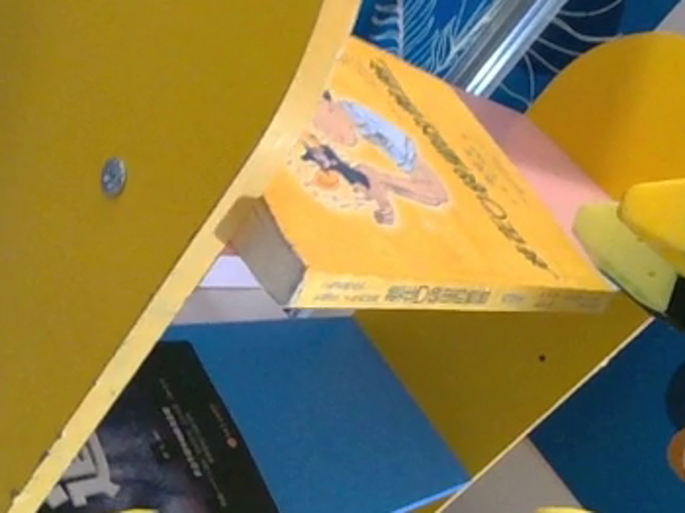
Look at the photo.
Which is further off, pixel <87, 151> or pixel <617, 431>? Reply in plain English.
Pixel <617, 431> is the more distant one.
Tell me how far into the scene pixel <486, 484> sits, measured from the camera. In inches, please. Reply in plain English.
About 34.9 inches.
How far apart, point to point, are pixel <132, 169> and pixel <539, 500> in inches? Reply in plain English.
The distance is about 29.7 inches.
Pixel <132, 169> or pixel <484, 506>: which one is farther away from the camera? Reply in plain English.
Pixel <484, 506> sits farther back.
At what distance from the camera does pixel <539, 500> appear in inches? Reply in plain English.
Estimated at 33.3 inches.
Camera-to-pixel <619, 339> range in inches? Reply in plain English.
Its depth is about 24.3 inches.
